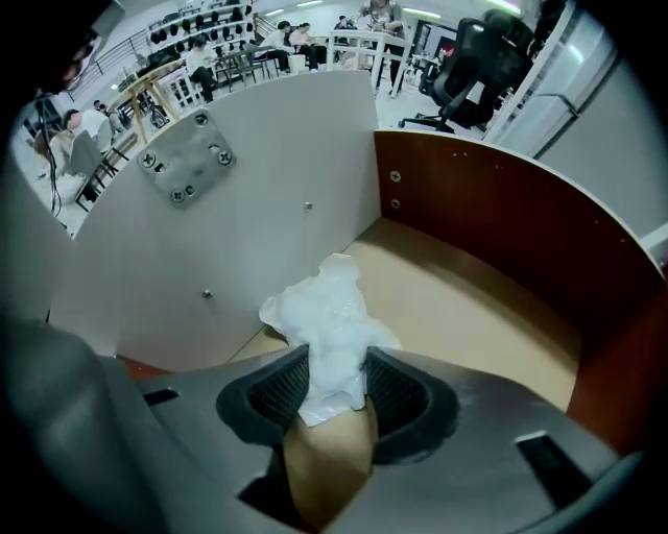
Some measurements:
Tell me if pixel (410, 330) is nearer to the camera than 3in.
nope
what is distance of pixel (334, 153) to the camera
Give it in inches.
4.7in
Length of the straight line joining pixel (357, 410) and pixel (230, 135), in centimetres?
20.7cm
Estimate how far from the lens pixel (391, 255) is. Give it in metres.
0.163m
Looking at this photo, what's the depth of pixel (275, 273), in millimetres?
126mm
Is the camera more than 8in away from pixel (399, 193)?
nope
